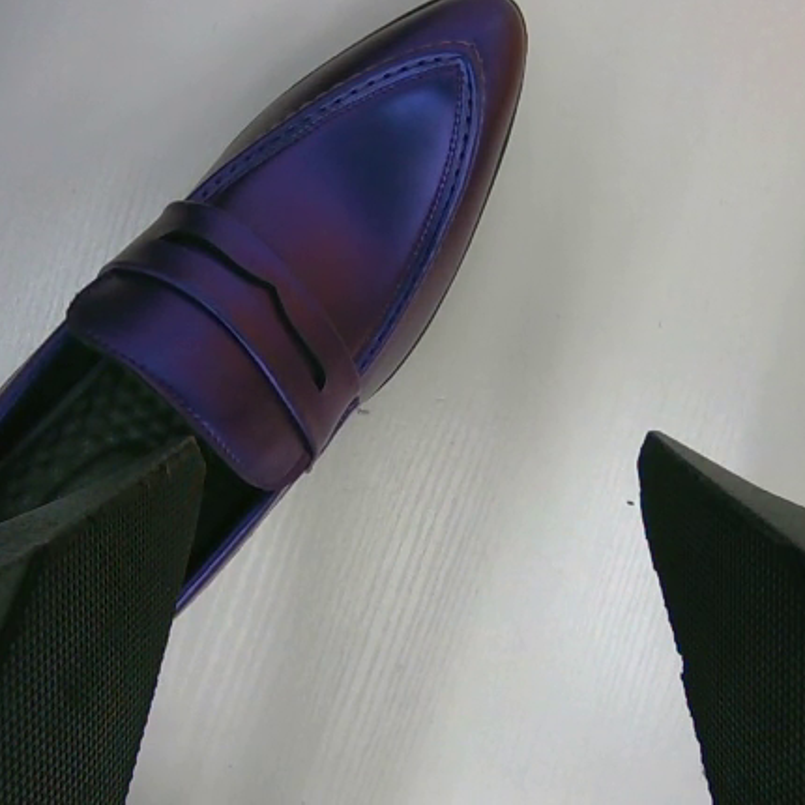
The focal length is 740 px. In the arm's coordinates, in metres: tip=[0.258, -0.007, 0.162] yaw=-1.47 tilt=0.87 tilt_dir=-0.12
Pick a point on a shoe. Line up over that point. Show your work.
Shoe: at (281, 289)
Spot straight below the gripper: (348, 406)
Error right in the image ≈ -0.021 m
Error up in the image ≈ 0.036 m
Image right, in the arm's axes = (cos(yaw), sin(yaw)) = (cos(-1.47), sin(-1.47)) = (0.101, -0.995)
Image up, in the arm's axes = (-sin(yaw), cos(yaw)) = (0.995, 0.101)
Move = error right × image right + error up × image up = -0.021 × (0.101, -0.995) + 0.036 × (0.995, 0.101) = (0.034, 0.025) m
Goal = tip + move = (0.258, -0.007) + (0.034, 0.025) = (0.292, 0.018) m
Length of the move = √(0.034² + 0.025²) = 0.042 m
Lined up to begin with (within 0.02 m)? 0.042 ≥ 0.02, so no
